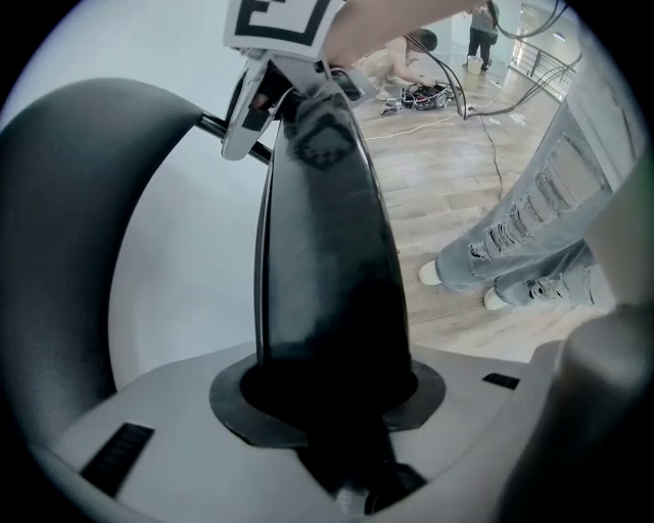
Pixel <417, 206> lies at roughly 75.0 cm from the camera.
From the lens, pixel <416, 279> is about 68.8 cm away.
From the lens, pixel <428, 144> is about 78.9 cm away.
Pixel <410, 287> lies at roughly 69.1 cm from the camera.
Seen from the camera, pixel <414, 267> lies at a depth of 70.2 cm.
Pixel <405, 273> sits 71.1 cm from the camera.
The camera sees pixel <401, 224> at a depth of 76.2 cm.
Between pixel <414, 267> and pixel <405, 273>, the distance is 5.6 cm.
